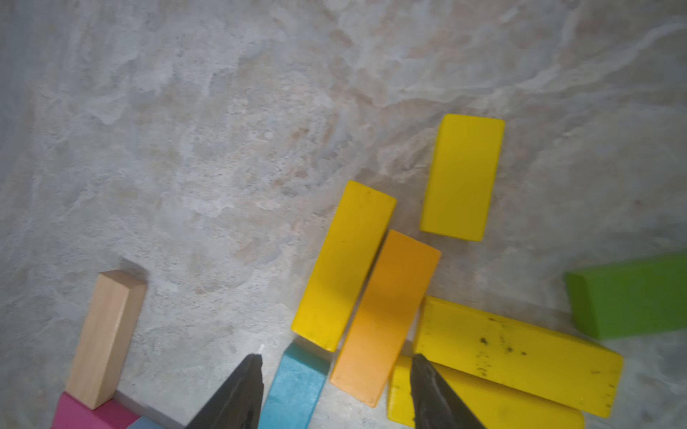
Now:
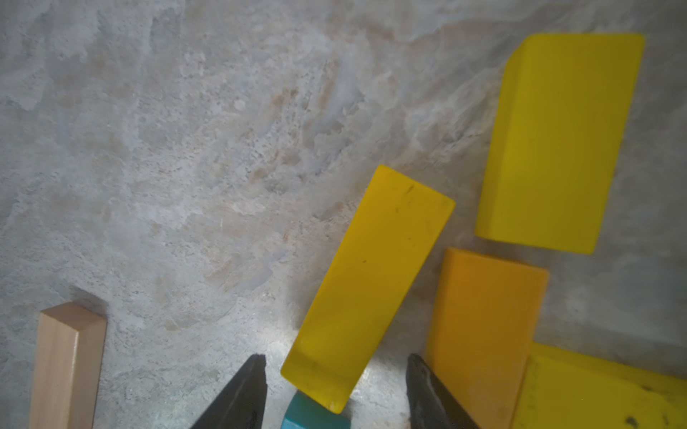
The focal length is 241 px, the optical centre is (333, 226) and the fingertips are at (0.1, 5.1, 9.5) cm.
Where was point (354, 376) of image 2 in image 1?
[342, 325]
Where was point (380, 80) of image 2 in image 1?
[363, 129]
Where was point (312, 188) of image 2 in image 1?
[314, 194]
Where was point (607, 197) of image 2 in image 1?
[488, 208]
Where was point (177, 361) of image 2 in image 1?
[200, 319]
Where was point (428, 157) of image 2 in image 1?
[391, 179]
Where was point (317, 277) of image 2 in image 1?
[313, 256]
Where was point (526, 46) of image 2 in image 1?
[445, 119]
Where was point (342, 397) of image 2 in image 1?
[334, 340]
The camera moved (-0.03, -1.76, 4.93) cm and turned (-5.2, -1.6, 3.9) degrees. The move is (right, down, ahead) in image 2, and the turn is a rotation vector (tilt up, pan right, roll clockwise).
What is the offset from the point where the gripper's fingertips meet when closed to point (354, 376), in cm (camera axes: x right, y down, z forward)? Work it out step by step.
Match in image 1: (342, 325)
Lens distortion: small
Corrected for the turn = (342, 325) rotated by (5.2, 1.6, -3.9) degrees = (354, 299)
Parallax in y = 299 - 376 = -77 px
Pixels from centre = 299 - 226 = 73 px
Depth = (focal length · move down - pixels from centre · move ahead) / parallax = (241 · (-1.76) - 73 · 4.93) / (-77) = (-424.16 - 359.89) / (-77) = -784.05 / (-77) = 10.2 cm
Right of the camera ≈ 0.9 cm
Down from the camera ≈ 5.9 cm
Offset = (right, down, depth) - fingertips = (0.9, 5.9, 10.2) - (0.1, 5.1, 9.5) = (0.8, 0.8, 0.7) cm
Between the fingers? maybe
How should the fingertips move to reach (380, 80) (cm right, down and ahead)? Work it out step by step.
Match in image 1: (363, 129)
Lens distortion: small
Corrected for the turn = (363, 129) rotated by (5.2, 1.6, -3.9) degrees = (364, 100)
Parallax in y = 100 - 80 = 20 px
Pixels from centre = 100 - 226 = -126 px
Depth = (focal length · move down - pixels from centre · move ahead) / parallax = (241 · (-1.76) - (-126) · 4.93) / 20 = (-424.16 - (-621.18)) / 20 = 197.02 / 20 = 9.9 cm
Right of the camera ≈ 1.9 cm
Down from the camera ≈ -5.6 cm
Offset = (right, down, depth) - fingertips = (1.9, -5.6, 9.9) - (0.1, 5.1, 9.5) = (1.8, -10.7, 0.4) cm
Between the fingers? no
